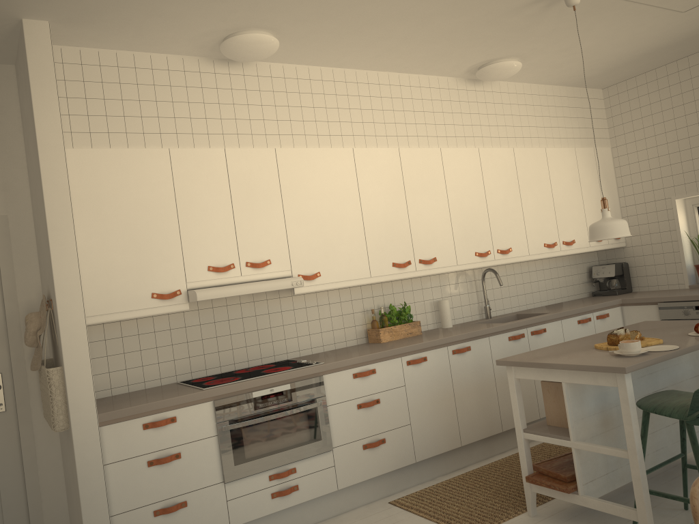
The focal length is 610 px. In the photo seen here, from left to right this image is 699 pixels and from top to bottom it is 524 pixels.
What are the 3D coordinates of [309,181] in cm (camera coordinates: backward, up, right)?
(-403, 51, -27)

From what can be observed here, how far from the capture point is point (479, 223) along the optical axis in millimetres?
4793

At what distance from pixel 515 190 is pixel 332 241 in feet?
6.04

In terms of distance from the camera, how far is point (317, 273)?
3979 millimetres

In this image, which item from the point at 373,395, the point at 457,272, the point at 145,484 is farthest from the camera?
the point at 457,272

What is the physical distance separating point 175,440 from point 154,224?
120 cm

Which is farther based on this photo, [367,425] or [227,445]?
[367,425]

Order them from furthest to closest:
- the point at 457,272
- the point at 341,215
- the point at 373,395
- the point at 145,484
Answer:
the point at 457,272
the point at 341,215
the point at 373,395
the point at 145,484

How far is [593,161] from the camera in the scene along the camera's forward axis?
5.63 m

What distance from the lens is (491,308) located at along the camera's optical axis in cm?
522

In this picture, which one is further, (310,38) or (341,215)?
(341,215)

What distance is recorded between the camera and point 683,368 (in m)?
3.59

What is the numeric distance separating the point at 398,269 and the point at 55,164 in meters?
2.31

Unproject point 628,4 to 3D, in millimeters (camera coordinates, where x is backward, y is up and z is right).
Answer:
(-3827, 1601, 1763)

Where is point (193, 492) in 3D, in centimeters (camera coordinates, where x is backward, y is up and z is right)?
(-320, -124, -82)

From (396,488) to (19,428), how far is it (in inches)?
89.5

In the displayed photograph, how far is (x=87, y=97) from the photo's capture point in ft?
11.0

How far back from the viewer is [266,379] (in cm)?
345

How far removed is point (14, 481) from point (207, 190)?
192 cm

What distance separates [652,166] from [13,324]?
17.1ft

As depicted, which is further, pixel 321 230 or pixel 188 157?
pixel 321 230

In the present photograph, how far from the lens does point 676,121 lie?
5.26 m

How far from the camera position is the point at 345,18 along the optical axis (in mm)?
3454
